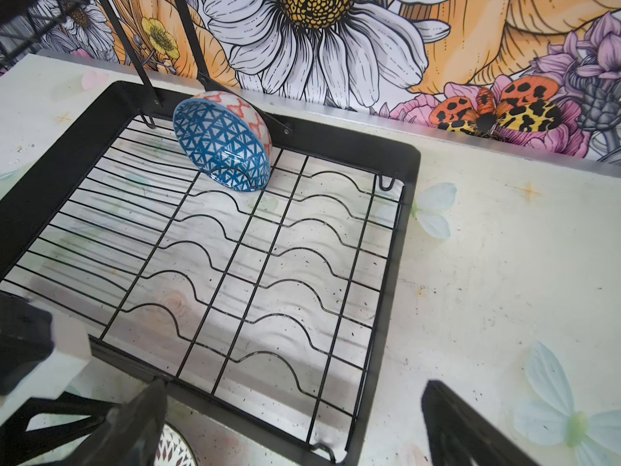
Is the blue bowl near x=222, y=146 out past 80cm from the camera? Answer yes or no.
No
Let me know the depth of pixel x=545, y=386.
24.8cm or so.
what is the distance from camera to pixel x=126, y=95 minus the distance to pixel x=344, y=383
11.8cm.
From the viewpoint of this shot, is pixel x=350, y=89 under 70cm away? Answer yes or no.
Yes
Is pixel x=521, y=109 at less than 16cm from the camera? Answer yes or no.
No
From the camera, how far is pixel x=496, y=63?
The depth is 33.4cm.
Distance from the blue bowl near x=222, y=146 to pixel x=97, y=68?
Somewhere around 36.7cm.
